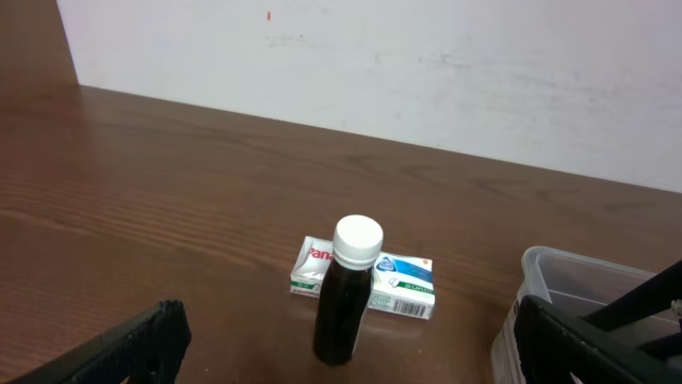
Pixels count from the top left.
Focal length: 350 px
Which way must the camera pan, right or left, for the container near [579, 282] to leave the frame without ever passing the middle?
A. left
B. right
Answer: A
After a left-right mirror of this image, would the part of the container near [579, 282] sit in the right or left half?
A. right
B. left
Answer: B
